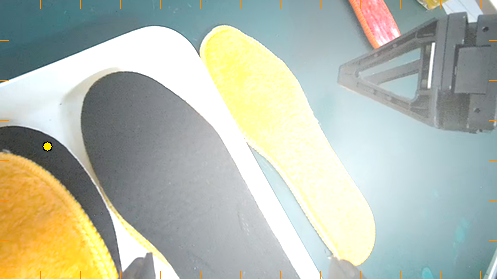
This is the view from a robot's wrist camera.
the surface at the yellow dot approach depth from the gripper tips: 7 cm
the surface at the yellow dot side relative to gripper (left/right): left
